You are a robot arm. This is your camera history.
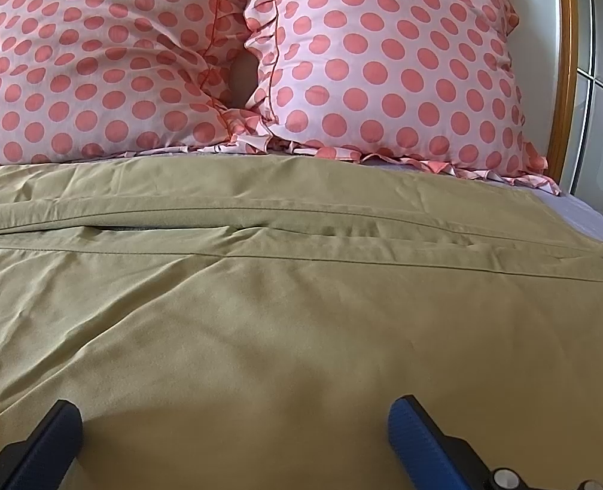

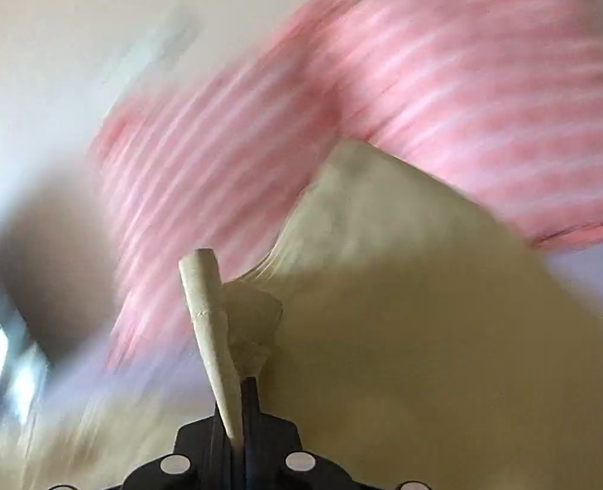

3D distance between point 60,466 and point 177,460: 358 millimeters.
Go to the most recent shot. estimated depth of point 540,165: 330 millimeters.
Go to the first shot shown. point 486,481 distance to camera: 63 millimeters.
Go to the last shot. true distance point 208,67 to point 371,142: 314 millimeters.
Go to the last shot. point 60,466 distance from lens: 277 millimeters.
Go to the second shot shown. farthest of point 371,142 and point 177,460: Point 371,142.
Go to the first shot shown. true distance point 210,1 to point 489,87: 400 millimeters.
